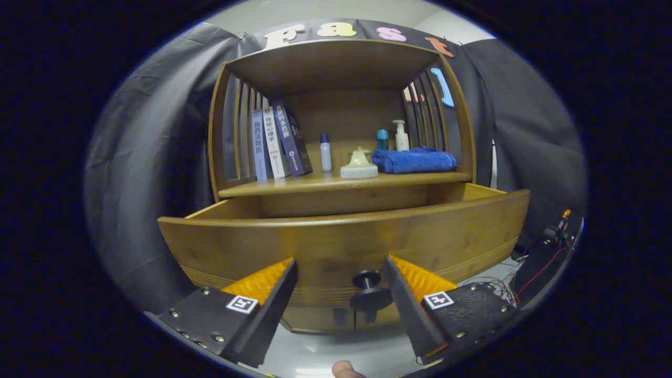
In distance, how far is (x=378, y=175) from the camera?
1.119 ft

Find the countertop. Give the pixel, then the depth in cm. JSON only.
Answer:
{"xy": [315, 185], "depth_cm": 29.0}

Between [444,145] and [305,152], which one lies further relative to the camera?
[305,152]

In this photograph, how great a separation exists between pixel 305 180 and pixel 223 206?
0.183 m

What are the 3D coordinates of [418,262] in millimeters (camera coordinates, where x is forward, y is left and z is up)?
(156, -83, -81)

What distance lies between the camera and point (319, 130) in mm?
598

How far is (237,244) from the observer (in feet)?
0.482

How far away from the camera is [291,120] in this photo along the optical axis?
0.467 m

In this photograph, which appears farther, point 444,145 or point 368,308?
point 444,145

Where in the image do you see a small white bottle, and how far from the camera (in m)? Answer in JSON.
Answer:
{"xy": [326, 152], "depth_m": 0.525}

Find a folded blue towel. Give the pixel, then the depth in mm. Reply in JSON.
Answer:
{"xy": [414, 160], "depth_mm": 331}

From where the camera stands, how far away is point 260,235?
0.476ft

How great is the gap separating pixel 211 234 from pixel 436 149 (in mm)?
495

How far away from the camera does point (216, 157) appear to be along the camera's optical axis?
0.916 ft

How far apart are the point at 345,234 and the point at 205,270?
20.1 centimetres

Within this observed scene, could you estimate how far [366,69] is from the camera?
39.0 centimetres

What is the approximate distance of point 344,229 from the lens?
0.145 meters

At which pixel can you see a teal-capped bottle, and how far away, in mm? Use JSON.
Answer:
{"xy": [382, 139], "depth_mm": 515}

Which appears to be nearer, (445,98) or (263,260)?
(263,260)

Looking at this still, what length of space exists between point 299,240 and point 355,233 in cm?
5.1

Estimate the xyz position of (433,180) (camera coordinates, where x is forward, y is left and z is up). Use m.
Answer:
(0.292, -0.179, 0.033)
